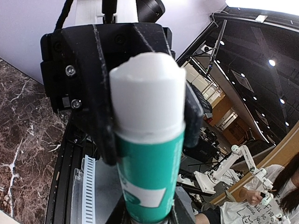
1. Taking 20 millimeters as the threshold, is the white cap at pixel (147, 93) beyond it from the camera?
yes
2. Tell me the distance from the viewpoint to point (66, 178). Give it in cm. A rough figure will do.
Around 38 centimeters.
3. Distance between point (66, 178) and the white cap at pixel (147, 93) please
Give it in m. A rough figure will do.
Close to 0.44 meters.
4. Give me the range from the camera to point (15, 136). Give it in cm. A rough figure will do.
It's roughly 34 centimeters from the lens.
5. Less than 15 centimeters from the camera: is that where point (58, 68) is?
yes
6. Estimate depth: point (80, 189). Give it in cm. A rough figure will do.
Point (80, 189) sits about 38 centimeters away.
